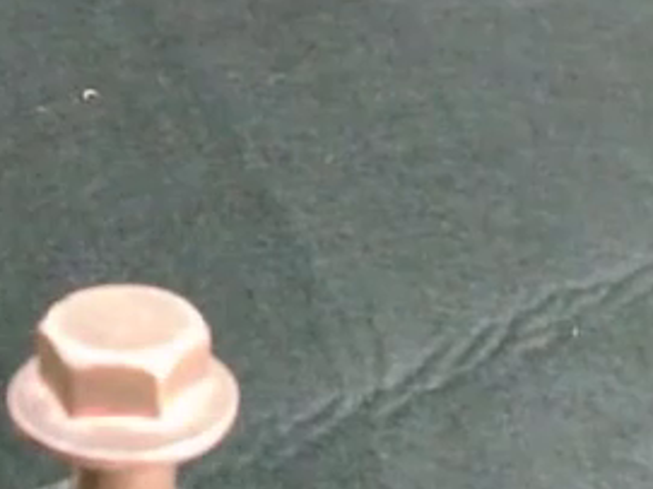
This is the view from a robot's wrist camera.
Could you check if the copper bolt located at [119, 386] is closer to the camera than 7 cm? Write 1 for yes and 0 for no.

0

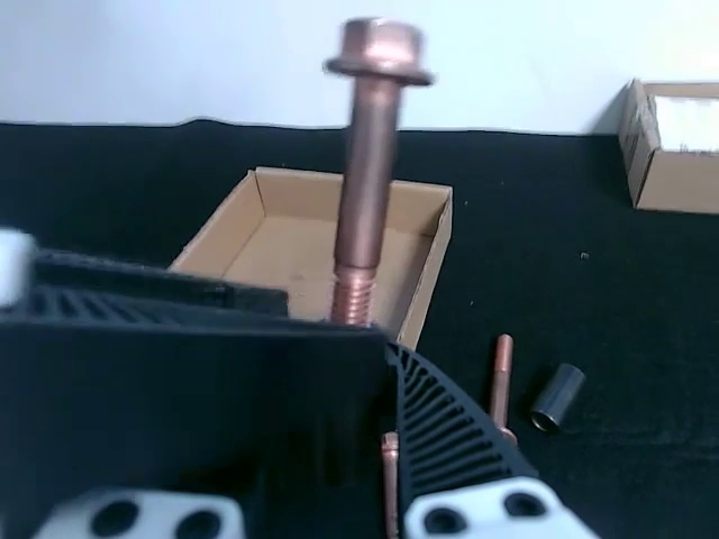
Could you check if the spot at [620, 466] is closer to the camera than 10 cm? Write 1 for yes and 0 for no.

0

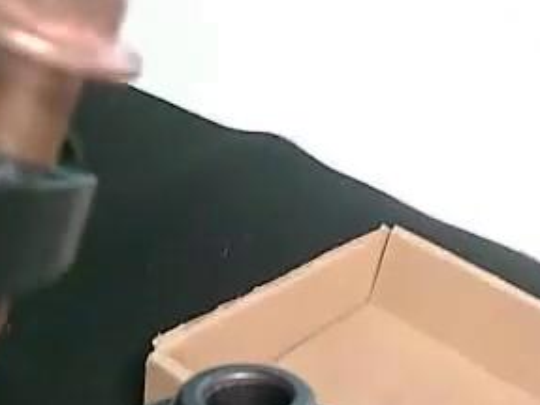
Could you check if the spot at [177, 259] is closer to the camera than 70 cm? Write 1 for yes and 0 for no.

1

